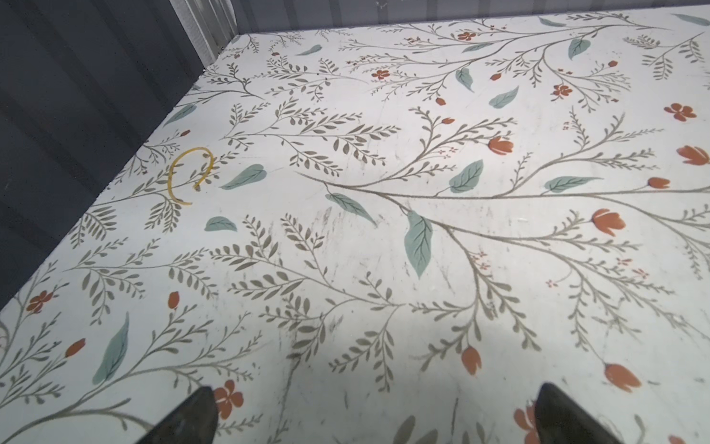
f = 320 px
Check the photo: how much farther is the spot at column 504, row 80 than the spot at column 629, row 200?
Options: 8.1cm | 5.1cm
8.1cm

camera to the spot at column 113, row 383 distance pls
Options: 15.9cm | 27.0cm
15.9cm

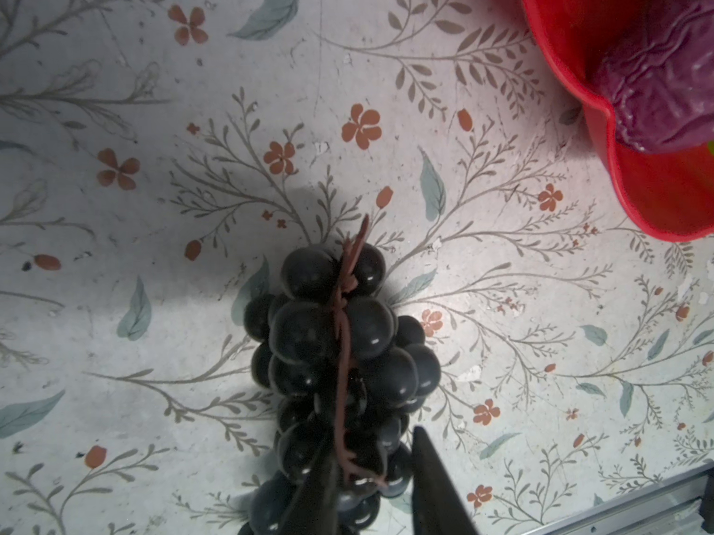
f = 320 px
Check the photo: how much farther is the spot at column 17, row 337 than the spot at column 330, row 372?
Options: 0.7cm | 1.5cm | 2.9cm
2.9cm

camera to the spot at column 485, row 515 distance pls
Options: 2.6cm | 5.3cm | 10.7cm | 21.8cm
21.8cm

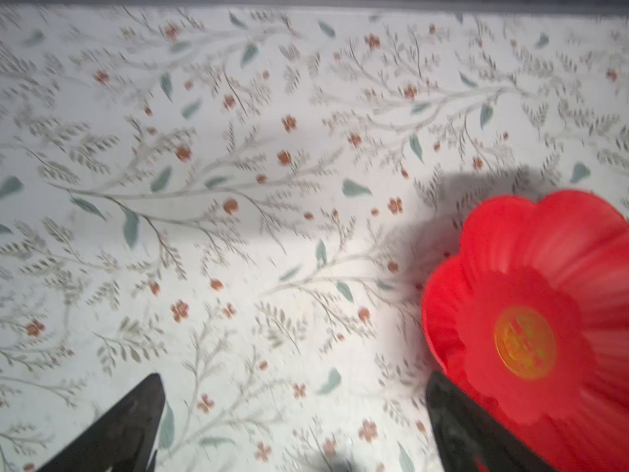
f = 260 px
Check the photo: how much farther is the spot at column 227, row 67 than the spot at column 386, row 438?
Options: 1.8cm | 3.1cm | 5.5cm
5.5cm

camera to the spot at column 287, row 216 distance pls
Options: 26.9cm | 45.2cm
26.9cm

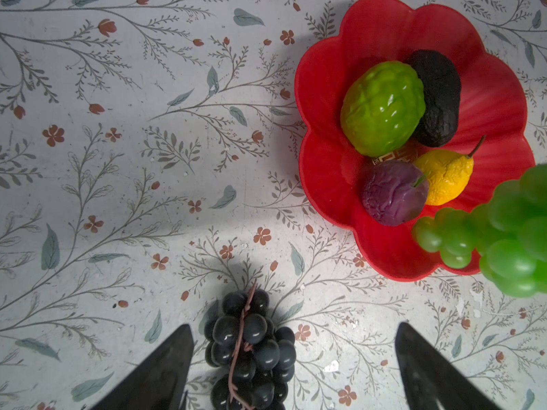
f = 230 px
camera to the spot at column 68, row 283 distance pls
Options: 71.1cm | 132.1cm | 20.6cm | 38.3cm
20.6cm

